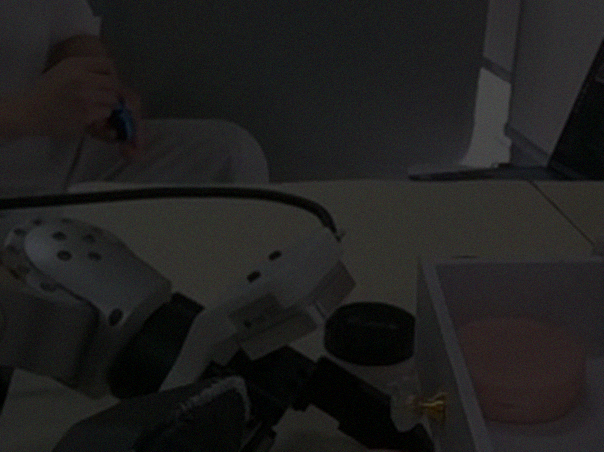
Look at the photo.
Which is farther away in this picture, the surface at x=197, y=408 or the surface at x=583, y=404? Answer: surface at x=583, y=404
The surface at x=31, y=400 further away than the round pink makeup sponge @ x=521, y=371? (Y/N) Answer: Y
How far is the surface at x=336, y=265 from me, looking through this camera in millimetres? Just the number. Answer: 343
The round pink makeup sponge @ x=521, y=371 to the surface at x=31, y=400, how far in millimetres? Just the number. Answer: 245
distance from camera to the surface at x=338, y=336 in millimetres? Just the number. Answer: 464
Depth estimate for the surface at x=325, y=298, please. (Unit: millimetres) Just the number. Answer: 339
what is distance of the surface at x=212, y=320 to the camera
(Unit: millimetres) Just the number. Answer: 346
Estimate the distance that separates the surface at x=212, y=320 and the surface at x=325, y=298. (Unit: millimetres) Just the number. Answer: 45
